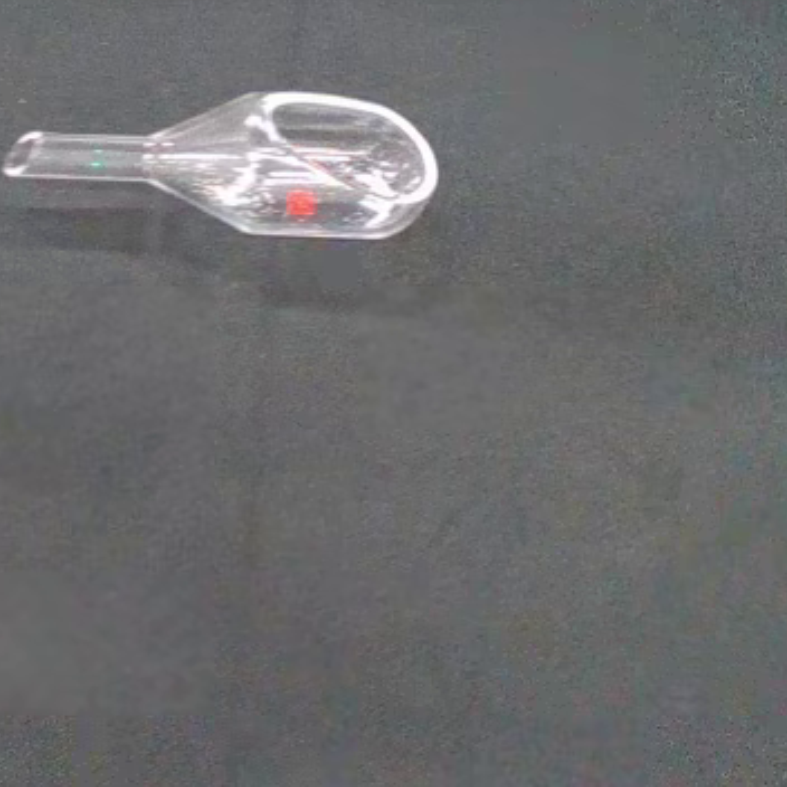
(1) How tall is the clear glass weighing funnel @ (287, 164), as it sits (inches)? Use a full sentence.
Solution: In this pose, the height of the clear glass weighing funnel @ (287, 164) is 0.9 inches.
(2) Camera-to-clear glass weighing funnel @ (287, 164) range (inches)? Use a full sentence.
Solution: The clear glass weighing funnel @ (287, 164) appears at a camera distance of 13.5 inches.
